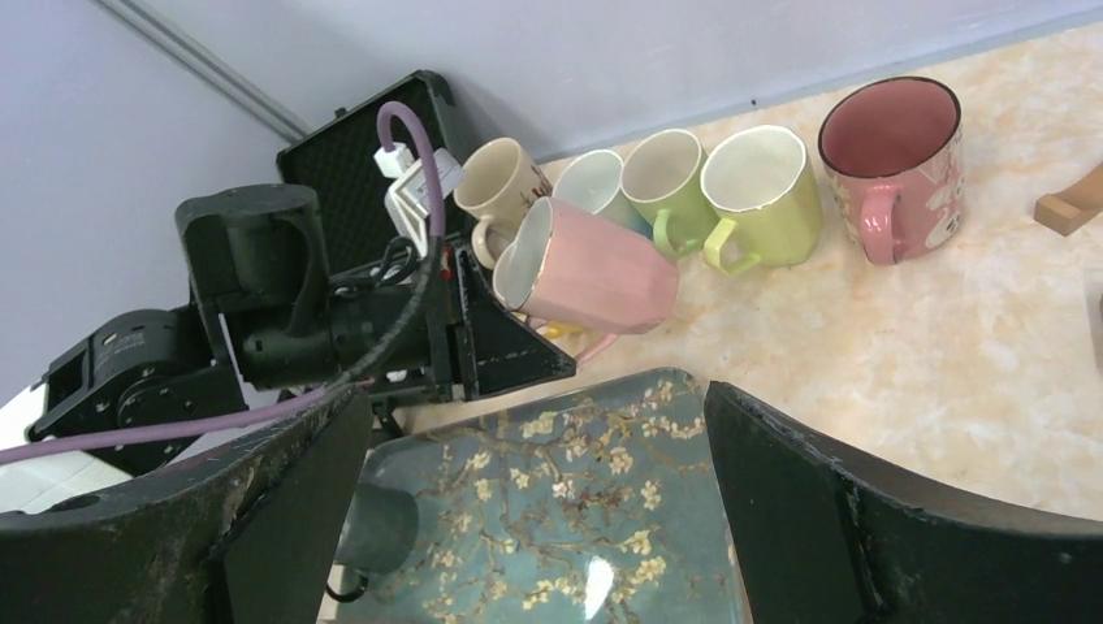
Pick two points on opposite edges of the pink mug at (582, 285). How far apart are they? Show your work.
Actual span ≈ 11.8 cm
Edges: (511, 251), (659, 323)
Span in pixels = sqrt((659 - 511)^2 + (323 - 251)^2) = 165 px
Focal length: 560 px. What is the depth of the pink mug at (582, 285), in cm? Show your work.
Depth = focal length * actual span / span in pixels = 560 * 11.8 / 165 = 40.0 cm
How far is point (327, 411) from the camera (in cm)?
12.0
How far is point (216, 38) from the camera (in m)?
0.744
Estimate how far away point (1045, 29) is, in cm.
48.8
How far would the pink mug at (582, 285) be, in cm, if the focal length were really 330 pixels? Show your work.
Depth = focal length * actual span / span in pixels = 330 * 11.8 / 165 = 23.6 cm
